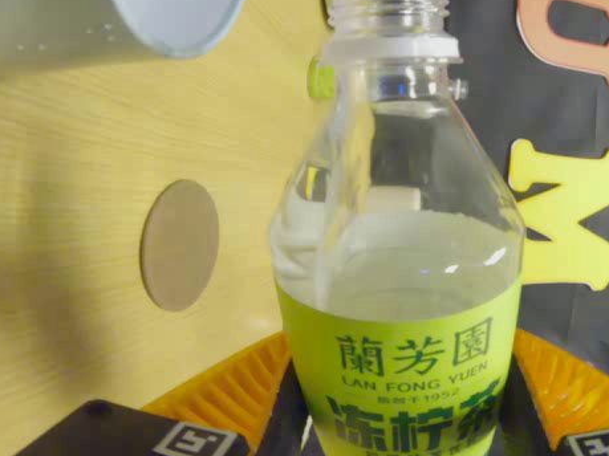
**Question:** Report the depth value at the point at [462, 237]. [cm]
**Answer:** 8.6

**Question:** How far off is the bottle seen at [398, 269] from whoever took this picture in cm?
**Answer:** 8.6

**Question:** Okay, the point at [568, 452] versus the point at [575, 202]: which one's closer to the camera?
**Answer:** point at [568, 452]

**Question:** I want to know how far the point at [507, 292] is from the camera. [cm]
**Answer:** 9.0

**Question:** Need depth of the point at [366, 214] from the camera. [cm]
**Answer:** 8.9

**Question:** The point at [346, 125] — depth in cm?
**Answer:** 9.5

